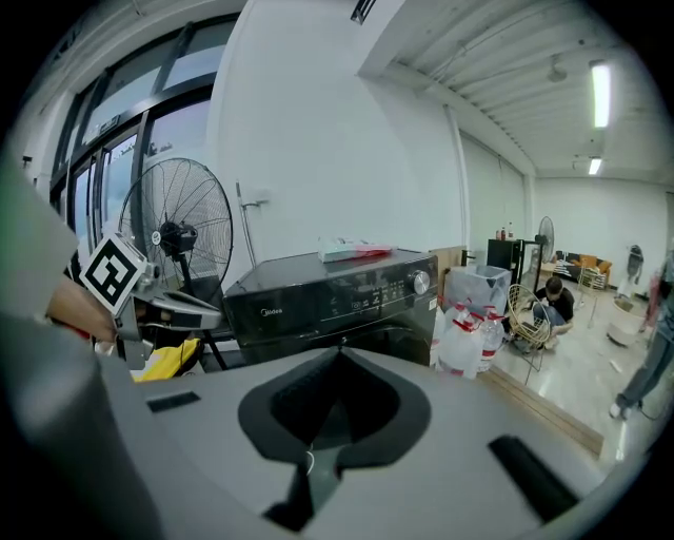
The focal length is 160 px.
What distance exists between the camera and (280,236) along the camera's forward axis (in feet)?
3.37

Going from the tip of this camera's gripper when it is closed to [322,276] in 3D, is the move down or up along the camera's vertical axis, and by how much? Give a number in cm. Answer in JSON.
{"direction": "up", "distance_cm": 3.6}

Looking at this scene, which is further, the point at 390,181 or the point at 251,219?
the point at 390,181

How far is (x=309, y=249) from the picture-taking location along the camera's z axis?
109.9 cm

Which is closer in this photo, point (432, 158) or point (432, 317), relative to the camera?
point (432, 317)

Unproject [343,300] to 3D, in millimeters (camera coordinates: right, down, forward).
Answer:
(8, 71, 367)

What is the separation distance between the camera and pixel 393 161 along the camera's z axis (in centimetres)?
116.5

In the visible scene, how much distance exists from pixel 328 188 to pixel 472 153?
2.51 metres

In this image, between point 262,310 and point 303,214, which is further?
point 303,214

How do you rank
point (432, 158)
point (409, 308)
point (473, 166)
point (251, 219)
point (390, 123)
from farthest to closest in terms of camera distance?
point (473, 166), point (432, 158), point (390, 123), point (251, 219), point (409, 308)

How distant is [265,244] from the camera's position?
3.293 ft

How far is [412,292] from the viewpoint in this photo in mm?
433

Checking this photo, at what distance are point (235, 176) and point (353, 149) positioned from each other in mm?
867

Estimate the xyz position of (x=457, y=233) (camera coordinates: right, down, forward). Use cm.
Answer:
(133.1, -40.5, 155.8)

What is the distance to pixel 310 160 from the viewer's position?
3.216ft

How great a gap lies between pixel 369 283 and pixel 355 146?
3.890ft

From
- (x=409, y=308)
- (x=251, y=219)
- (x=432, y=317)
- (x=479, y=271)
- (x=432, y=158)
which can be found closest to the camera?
(x=409, y=308)

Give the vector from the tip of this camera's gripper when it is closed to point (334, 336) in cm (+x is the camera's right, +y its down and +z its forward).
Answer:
(-0.7, 11.3, 26.9)

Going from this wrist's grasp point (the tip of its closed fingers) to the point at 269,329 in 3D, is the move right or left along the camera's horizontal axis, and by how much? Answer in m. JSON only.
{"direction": "left", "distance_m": 0.156}

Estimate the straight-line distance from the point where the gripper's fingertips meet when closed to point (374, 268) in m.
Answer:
0.30

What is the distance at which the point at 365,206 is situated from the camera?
116.7cm

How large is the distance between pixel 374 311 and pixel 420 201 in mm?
1342

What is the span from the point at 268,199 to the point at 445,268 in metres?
1.76

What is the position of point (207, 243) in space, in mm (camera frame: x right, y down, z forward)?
(-845, -167, 846)

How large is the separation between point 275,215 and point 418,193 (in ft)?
4.04

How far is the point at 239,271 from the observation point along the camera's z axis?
971mm

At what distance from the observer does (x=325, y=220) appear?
1.10 metres
